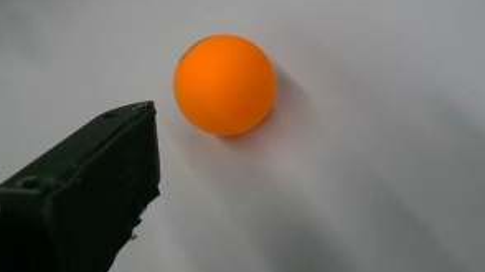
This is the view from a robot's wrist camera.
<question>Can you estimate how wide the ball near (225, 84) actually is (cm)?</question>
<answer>3.8</answer>
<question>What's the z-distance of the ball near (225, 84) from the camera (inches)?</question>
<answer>5.0</answer>
